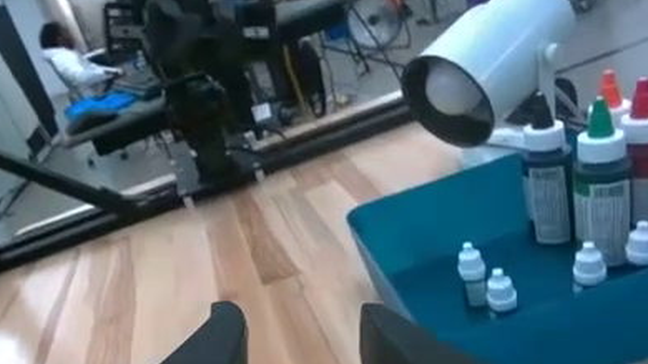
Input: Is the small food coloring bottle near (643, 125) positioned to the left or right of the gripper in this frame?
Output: Looks like right.
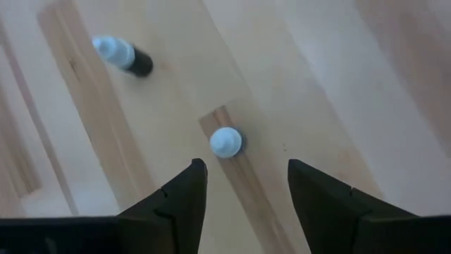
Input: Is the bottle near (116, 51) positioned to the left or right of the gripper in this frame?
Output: Looks like left.
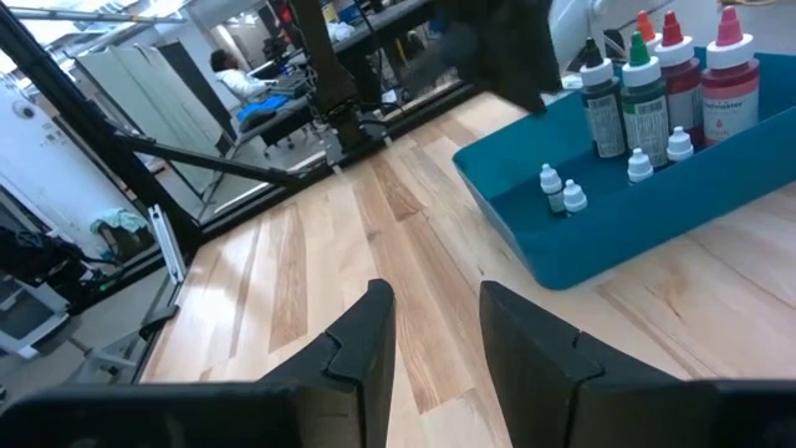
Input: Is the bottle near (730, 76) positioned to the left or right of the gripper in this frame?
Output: Looks like right.
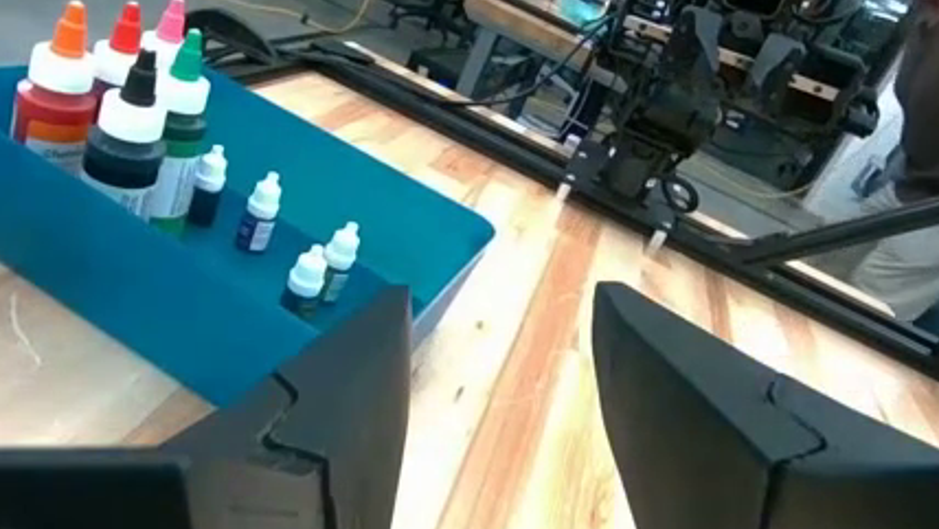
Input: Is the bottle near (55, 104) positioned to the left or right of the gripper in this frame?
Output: Looks like left.
